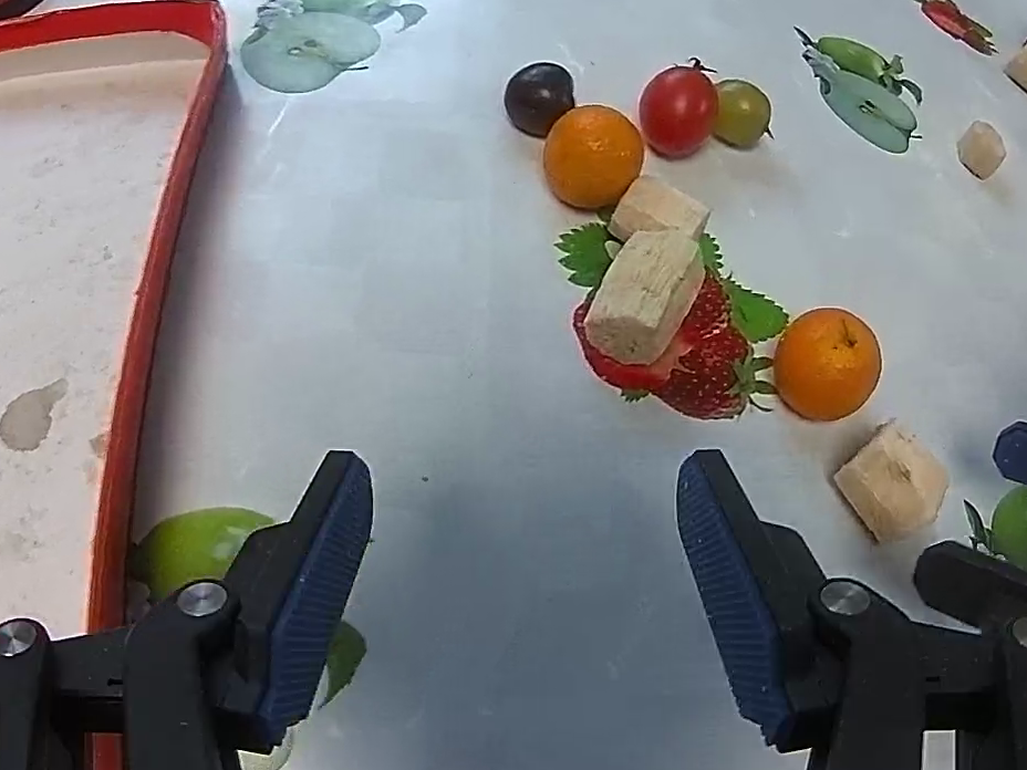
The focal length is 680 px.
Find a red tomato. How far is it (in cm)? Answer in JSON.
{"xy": [676, 111], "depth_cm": 23.8}
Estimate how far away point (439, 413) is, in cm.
18.8
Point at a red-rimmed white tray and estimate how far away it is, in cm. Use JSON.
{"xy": [0, 391], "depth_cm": 16.6}
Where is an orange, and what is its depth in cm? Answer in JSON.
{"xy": [823, 360], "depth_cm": 18.5}
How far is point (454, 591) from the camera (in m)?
0.162
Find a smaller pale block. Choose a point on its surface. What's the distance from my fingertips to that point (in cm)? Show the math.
Where the fingertips would meet: at (521, 467), depth: about 13.1 cm
Smaller pale block: at (652, 206), depth: about 21.3 cm
Forward = object depth - fingertip depth = 21.3 - 13.1 = 8.2 cm
Right of the fingertips: about 4.2 cm
Down from the fingertips: about -6.1 cm
Straight-line distance = sqrt(forward^2 + right^2 + down^2) = sqrt(8.2^2 + 4.2^2 + (-6.1)^2) = 11.0 cm
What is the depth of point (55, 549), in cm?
14.6
